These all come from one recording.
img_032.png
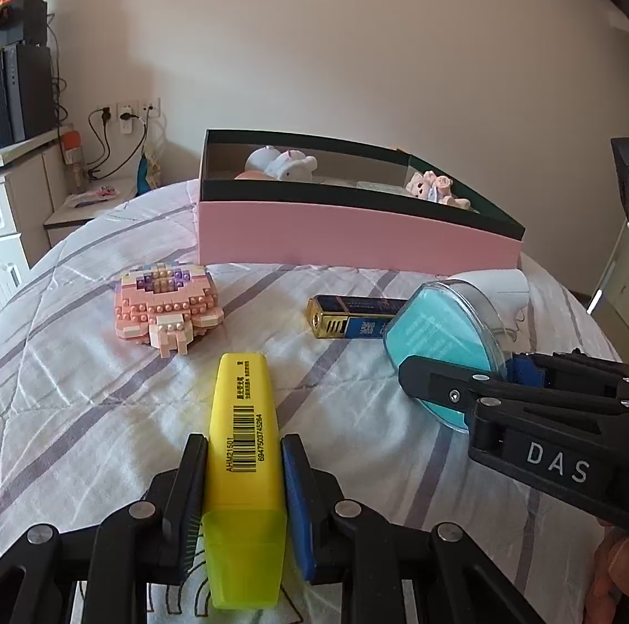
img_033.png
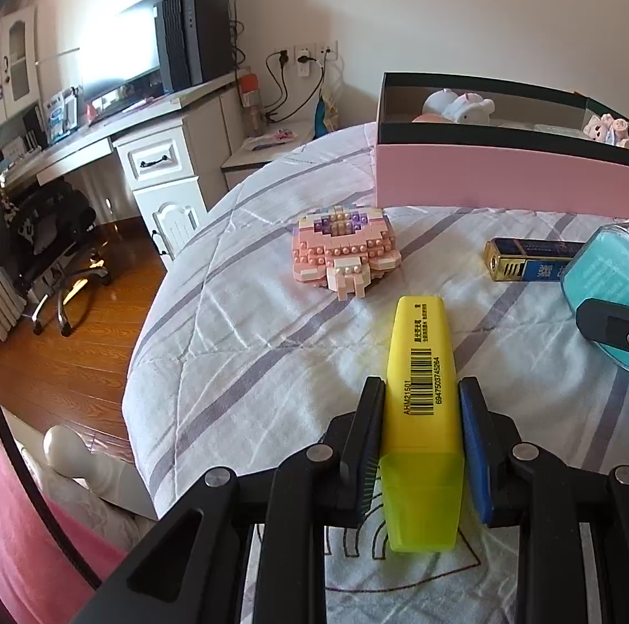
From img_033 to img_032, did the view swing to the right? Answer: Yes.
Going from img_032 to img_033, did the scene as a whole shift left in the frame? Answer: No.
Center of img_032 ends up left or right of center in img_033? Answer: Right.
